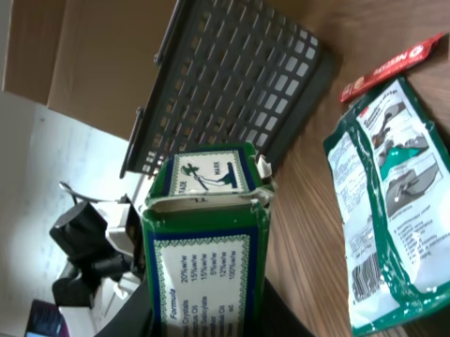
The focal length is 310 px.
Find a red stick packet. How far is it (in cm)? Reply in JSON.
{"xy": [405, 60], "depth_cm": 33.6}
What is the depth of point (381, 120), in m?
0.324
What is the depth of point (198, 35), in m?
0.452
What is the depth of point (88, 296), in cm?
45.7
